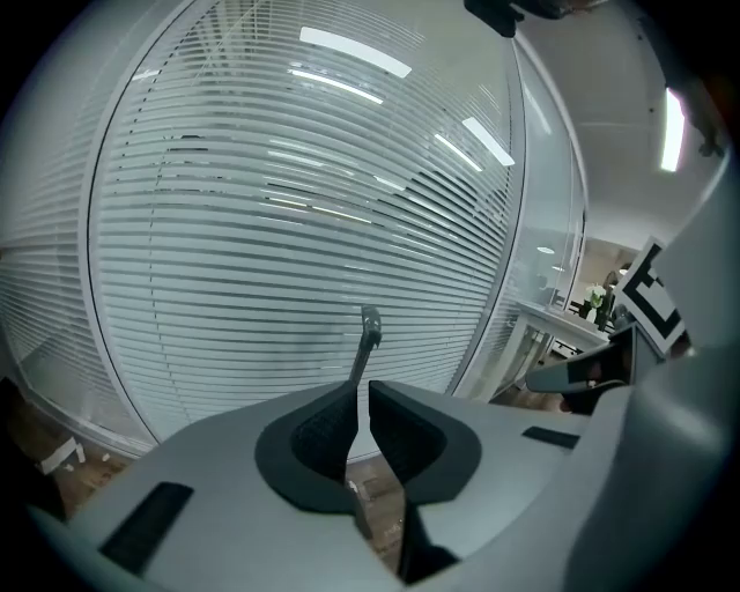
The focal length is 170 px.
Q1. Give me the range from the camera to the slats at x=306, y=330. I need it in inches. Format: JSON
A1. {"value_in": 12.0}

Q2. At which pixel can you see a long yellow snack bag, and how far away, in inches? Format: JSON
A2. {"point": null, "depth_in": null}

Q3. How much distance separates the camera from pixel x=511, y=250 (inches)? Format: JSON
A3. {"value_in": 19.0}

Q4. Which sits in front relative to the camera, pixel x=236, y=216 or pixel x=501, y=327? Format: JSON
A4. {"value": "pixel x=236, y=216"}

